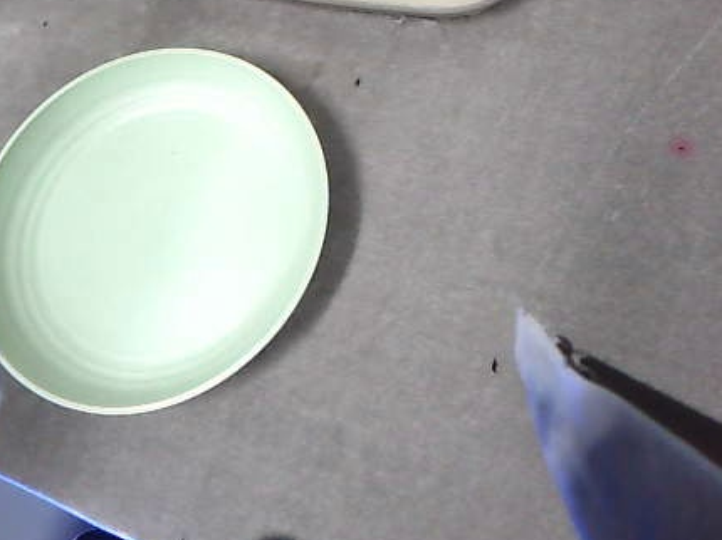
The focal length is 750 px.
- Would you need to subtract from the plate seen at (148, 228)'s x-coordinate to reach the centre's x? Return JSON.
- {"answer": "no"}
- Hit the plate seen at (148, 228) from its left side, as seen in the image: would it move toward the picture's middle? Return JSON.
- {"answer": "yes"}
